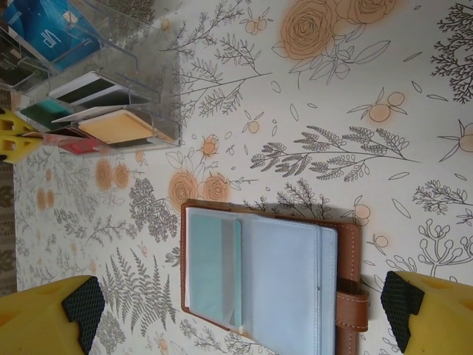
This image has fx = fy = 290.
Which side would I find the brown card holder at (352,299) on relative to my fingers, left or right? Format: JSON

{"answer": "right"}

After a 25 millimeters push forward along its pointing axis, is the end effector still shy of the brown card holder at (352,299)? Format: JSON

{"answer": true}

